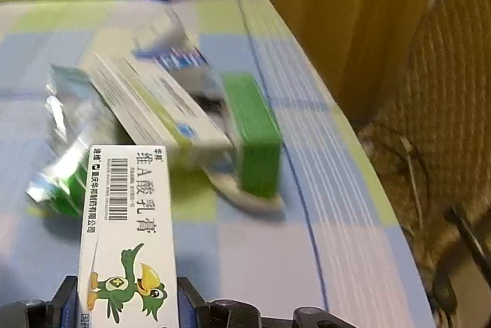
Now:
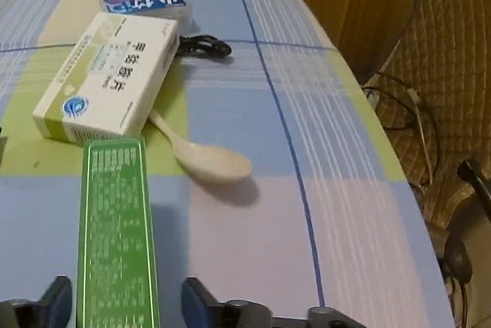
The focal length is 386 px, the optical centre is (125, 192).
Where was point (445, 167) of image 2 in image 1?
[434, 209]
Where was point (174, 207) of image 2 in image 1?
[204, 252]
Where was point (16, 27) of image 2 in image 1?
[46, 73]
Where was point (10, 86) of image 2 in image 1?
[46, 131]
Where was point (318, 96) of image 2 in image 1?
[323, 151]
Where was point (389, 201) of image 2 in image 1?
[384, 244]
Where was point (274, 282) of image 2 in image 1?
[289, 311]
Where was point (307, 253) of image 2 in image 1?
[315, 287]
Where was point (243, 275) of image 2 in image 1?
[263, 306]
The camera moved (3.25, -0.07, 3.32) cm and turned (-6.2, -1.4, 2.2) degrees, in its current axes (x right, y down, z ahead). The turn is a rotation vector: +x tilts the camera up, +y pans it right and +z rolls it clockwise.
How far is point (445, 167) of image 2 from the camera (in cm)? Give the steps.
In image 1: (434, 209)
Lens distortion: too large to triangulate
Estimated depth ≈ 55.3 cm
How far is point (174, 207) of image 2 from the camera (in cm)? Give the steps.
In image 1: (204, 252)
Lens distortion: small
Without the rotation = (204, 252) rotated by (6.2, 1.4, -2.2) degrees = (214, 207)
Shift in x = 214 − 174 = 40 px
Pixels from centre = 214 − 125 = 89 px
Depth = (focal length × move right − pixels from centre × move ahead) ÷ shift = (386 × 3.25 − 89 × 3.32) ÷ 40 = (1254.5 − 295.48) ÷ 40 = 959.02 ÷ 40 = 24.0 cm
